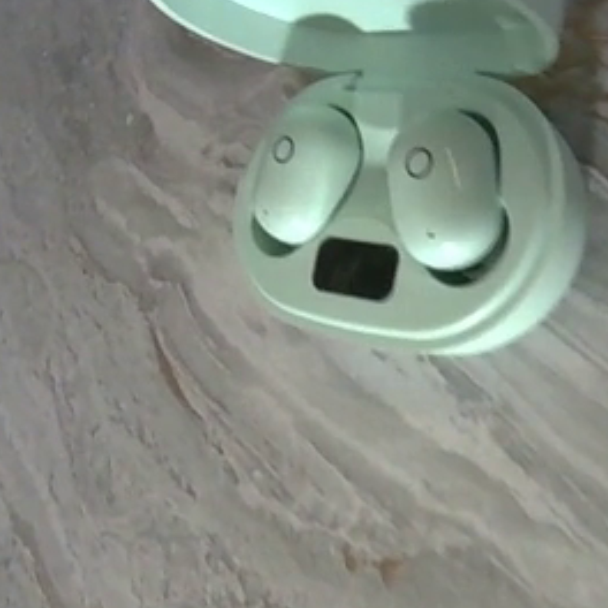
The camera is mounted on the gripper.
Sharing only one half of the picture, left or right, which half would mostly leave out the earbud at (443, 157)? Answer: left
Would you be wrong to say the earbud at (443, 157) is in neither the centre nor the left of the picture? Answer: no
